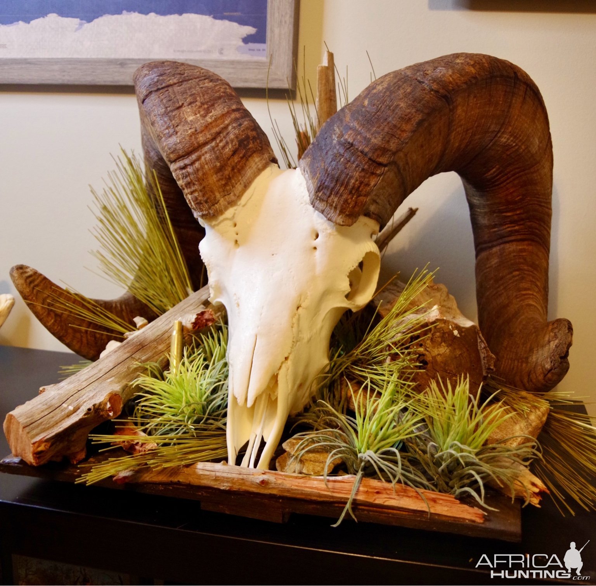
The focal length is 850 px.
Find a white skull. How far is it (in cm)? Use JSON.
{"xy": [280, 300], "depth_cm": 78.1}
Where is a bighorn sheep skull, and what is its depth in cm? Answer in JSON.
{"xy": [347, 216], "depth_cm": 77.5}
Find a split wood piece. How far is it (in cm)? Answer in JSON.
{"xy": [311, 489], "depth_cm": 73.5}
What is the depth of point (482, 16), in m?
1.066
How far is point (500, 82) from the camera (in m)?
0.822
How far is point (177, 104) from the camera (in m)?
0.804
